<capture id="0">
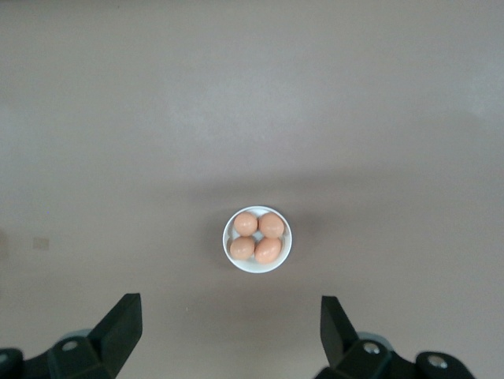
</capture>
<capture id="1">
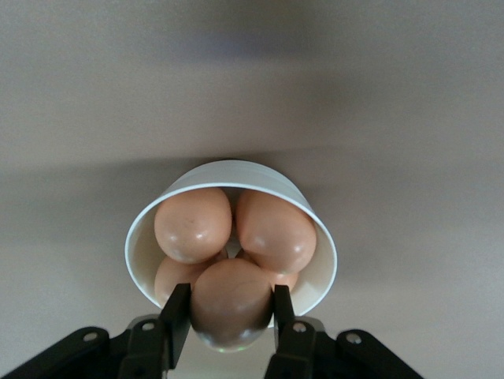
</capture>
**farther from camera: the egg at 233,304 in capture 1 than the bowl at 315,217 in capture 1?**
no

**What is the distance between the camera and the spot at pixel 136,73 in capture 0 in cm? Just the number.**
53.1

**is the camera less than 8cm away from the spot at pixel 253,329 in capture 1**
no

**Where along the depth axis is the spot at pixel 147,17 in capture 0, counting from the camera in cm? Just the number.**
51.7

